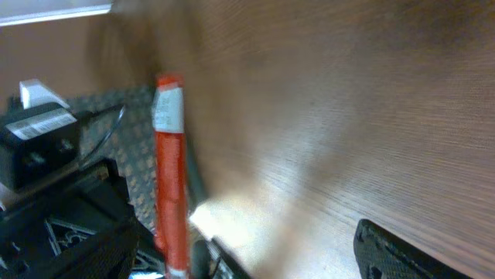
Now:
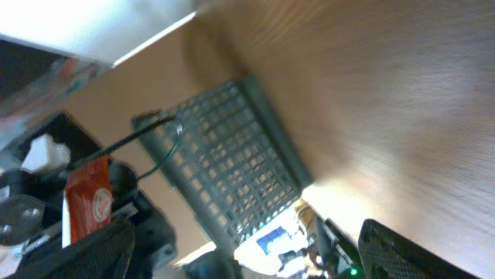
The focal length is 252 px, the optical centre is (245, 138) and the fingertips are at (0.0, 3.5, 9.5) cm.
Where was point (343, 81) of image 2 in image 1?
[267, 107]
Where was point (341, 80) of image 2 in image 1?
[265, 106]
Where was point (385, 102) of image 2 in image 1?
[298, 128]
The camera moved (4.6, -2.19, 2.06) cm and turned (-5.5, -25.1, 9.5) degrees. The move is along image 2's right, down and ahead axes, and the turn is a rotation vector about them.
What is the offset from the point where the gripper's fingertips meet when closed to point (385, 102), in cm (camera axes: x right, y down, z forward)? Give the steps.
Match in image 1: (298, 128)
Lens distortion: small
Corrected for the turn = (298, 128) rotated by (5.5, 25.1, -9.5) degrees = (430, 77)
Parallax in x = 430 − 385 = 45 px
Pixels from centre = 430 − 245 = 185 px
Depth = (focal length × move right − pixels from centre × move ahead) ÷ parallax = (252 × 4.6 − 185 × 2.06) ÷ 45 = (1159.2 − 381.1) ÷ 45 = 778.1 ÷ 45 = 17.3 cm
Right of the camera = (x − centre x) × depth ÷ focal length = (385 − 245) × 17.3 ÷ 252 = 9.6 cm
Down from the camera = (y − centre y) × depth ÷ focal length = (102 − 138) × 17.3 ÷ 252 = -2.5 cm
From the fingertips = (right, down, depth) − fingertips = (9.6, -2.5, 17.3) − (0.0, 3.5, 9.5) = (9.6, -6.0, 7.8) cm
Between the fingers? no
